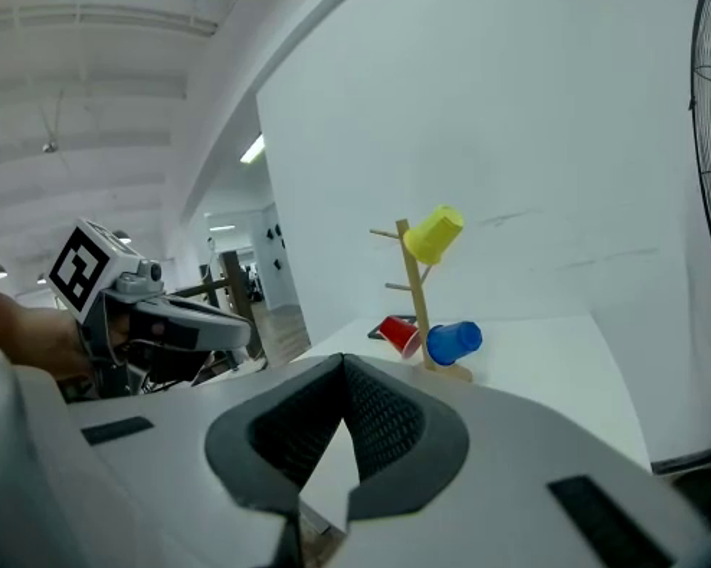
- the depth at the yellow cup located at column 435, row 235? Round it.
- 30 centimeters, roughly.
- Is the wooden mug tree located at column 415, row 291 less than 20 centimeters out from the lens? Reply YES or NO.
- NO
- whats closer to the camera the spot at pixel column 498, row 190 or the blue cup located at column 452, row 342
- I'd say the blue cup located at column 452, row 342.
- From the camera's point of view, which is nearer: the spot at pixel column 199, row 239 or the red cup located at column 396, row 334?
- The red cup located at column 396, row 334, it seems.
- Which is more close to camera, the spot at pixel column 350, row 321 or the spot at pixel column 485, row 239?
- The spot at pixel column 485, row 239 is closer.
- Please tell me the depth of the spot at pixel column 504, row 150 as seen from the camera. Round it.
- That's 43 centimeters.
